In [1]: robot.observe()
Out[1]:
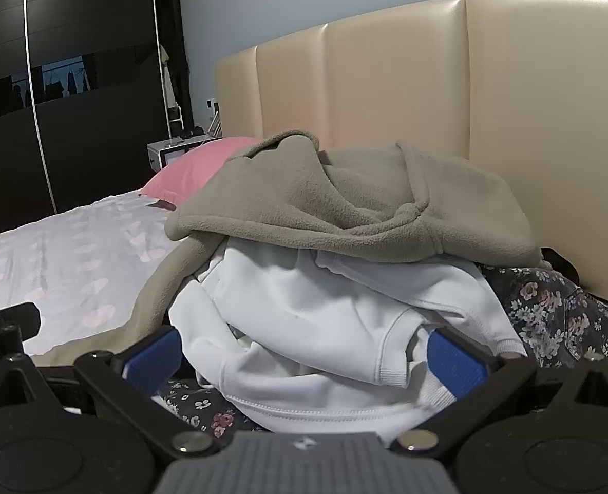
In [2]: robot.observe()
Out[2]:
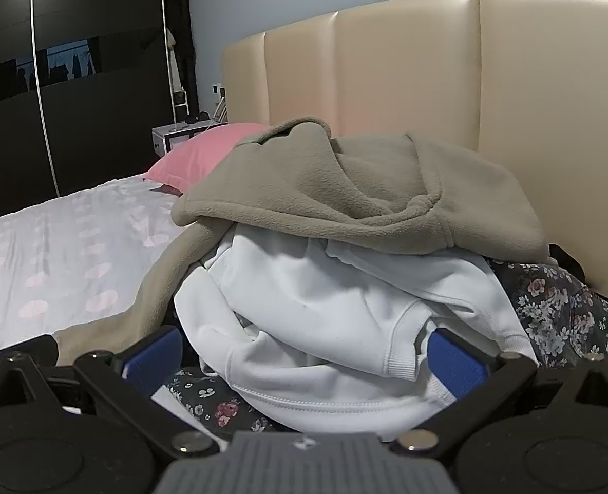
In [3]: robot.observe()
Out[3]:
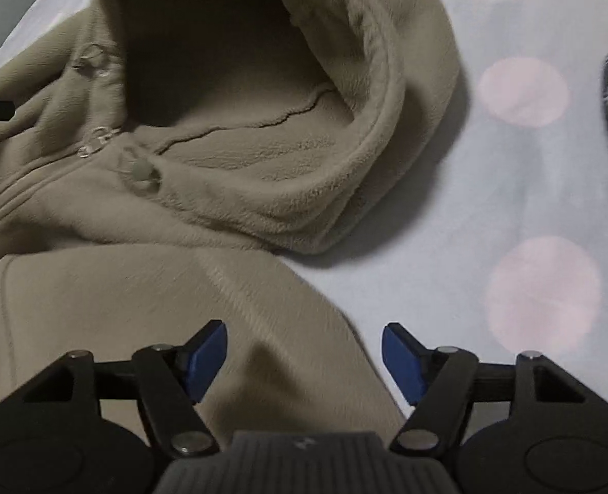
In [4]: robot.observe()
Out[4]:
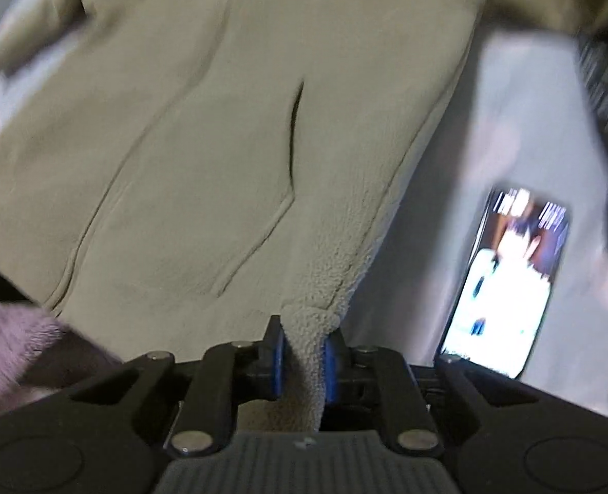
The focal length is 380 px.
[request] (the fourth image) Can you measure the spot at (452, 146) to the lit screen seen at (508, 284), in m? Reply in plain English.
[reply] The 3D distance between the spot at (452, 146) and the lit screen seen at (508, 284) comes to 0.126 meters.
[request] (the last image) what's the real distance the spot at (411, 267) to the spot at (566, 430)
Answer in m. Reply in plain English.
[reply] Measured point to point, the spot at (411, 267) and the spot at (566, 430) are 0.250 meters apart.
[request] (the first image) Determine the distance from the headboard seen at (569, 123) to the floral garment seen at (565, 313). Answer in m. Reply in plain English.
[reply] The real-world distance between the headboard seen at (569, 123) and the floral garment seen at (565, 313) is approximately 0.320 meters.
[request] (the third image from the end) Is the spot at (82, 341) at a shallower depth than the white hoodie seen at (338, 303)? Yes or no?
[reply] no
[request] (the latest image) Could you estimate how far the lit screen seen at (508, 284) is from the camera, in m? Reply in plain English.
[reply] The distance from the camera to the lit screen seen at (508, 284) is 0.267 meters.
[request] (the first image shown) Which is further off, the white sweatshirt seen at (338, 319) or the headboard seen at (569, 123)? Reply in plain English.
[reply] From the camera's viewpoint, the farther of the white sweatshirt seen at (338, 319) and the headboard seen at (569, 123) is the headboard.
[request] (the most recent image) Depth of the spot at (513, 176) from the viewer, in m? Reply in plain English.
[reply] The distance between the lens and the spot at (513, 176) is 0.287 meters.
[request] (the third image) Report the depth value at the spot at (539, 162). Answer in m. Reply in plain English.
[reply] The estimated depth of the spot at (539, 162) from the camera is 0.213 meters.
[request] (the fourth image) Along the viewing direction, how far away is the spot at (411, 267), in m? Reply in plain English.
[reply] Looking through the camera, the spot at (411, 267) is about 0.297 meters away.
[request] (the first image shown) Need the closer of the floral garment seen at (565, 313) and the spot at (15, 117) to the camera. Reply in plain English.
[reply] The nearer to the camera, of the floral garment seen at (565, 313) and the spot at (15, 117), is the floral garment seen at (565, 313).
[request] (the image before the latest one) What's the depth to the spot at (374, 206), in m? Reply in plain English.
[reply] From where the picture was taken, the spot at (374, 206) is about 0.231 meters away.
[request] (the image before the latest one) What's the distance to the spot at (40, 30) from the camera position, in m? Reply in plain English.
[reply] The spot at (40, 30) has a depth from the camera of 0.609 meters.
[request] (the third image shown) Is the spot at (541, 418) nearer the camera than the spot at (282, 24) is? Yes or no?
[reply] yes
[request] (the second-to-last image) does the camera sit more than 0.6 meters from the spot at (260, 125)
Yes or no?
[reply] no
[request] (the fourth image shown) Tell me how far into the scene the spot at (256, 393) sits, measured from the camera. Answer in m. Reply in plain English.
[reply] The camera is separated from the spot at (256, 393) by 0.092 meters.
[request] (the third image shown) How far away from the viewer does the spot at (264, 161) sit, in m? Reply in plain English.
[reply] Looking through the camera, the spot at (264, 161) is about 0.228 meters away.
